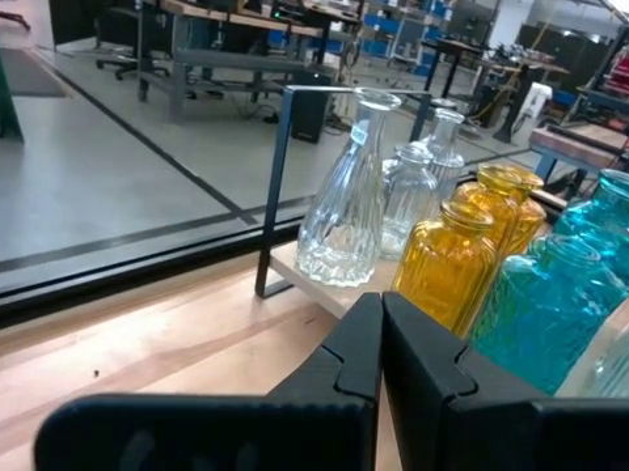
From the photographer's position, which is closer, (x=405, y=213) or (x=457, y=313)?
(x=457, y=313)

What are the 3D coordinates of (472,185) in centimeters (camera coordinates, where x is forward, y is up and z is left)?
(31.9, 3.9, -12.2)

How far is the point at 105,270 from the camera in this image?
0.349 meters

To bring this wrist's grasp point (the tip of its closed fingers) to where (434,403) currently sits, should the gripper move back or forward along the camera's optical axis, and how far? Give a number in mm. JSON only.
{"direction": "back", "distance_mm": 47}

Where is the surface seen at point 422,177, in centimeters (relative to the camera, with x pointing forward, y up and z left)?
(36.3, 5.1, -9.4)

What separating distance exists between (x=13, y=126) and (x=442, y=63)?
13.776ft

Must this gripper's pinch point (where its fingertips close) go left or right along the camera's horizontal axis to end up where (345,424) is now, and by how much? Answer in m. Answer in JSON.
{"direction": "left", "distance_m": 0.016}

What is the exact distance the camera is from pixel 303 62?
353.1 centimetres

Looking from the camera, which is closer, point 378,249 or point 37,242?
point 378,249

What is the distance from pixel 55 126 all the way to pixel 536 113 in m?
4.309

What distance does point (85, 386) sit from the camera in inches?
10.72

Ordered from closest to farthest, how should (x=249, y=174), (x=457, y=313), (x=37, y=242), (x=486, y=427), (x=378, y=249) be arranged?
(x=486, y=427) < (x=457, y=313) < (x=378, y=249) < (x=37, y=242) < (x=249, y=174)

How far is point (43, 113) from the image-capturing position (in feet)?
9.648

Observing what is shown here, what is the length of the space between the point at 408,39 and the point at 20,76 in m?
3.504

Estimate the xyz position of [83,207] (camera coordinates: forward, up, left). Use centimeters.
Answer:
(205.1, 13.1, 107.1)

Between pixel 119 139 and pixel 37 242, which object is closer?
pixel 37 242

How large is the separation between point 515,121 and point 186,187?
3.631 m

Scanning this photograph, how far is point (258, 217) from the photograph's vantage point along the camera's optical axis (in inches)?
90.76

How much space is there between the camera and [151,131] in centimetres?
308.2

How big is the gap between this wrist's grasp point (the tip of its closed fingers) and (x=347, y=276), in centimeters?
23.3

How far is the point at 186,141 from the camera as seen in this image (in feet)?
10.017

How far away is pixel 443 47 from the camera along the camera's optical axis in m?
4.239

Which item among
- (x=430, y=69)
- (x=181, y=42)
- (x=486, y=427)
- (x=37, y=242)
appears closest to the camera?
(x=486, y=427)

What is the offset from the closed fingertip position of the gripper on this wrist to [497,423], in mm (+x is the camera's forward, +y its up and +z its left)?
(-65, 0, -1)

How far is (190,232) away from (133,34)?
3085 mm

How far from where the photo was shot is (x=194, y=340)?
32.2 centimetres

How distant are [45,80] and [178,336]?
4.015 metres
